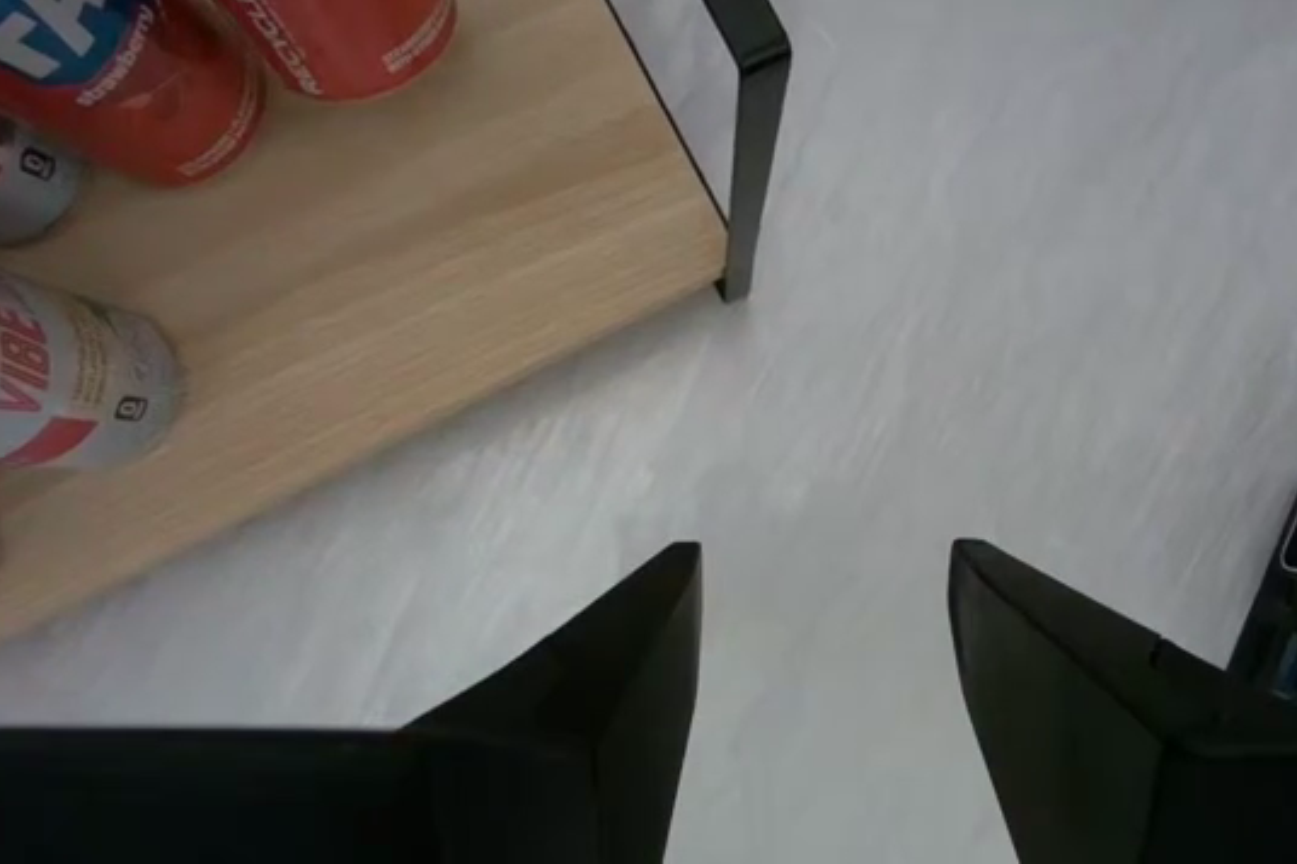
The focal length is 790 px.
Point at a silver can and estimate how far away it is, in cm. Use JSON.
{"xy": [71, 359], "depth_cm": 21.9}
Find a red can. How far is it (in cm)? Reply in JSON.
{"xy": [344, 42], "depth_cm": 22.9}
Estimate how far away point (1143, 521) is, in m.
0.323
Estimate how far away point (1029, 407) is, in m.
0.324
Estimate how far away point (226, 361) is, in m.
0.268
